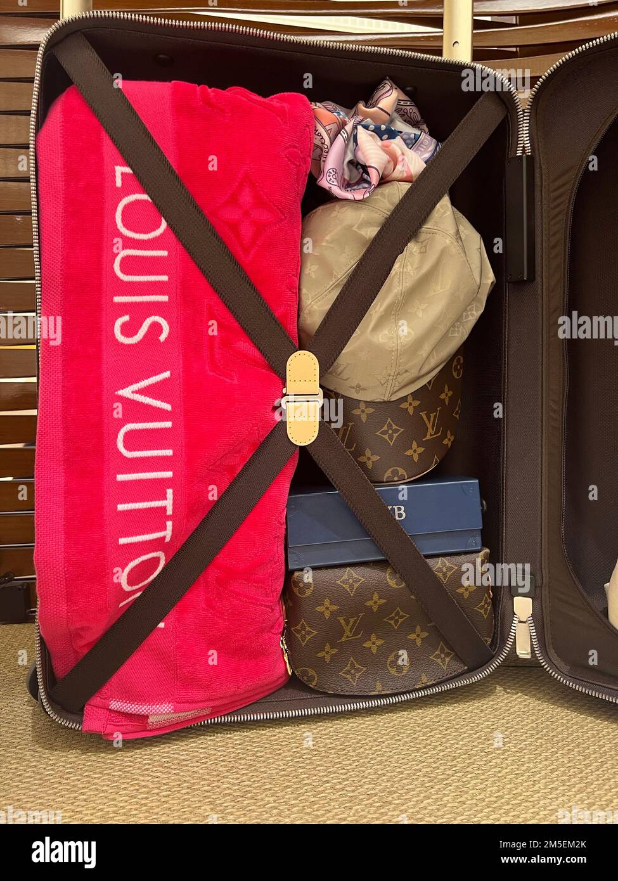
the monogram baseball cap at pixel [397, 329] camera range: 67.2 cm
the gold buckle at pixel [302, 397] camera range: 66.3 cm
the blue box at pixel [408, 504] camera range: 70.8 cm
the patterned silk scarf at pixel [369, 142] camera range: 66.8 cm
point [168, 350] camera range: 63.2 cm
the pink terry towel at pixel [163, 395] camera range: 63.3 cm
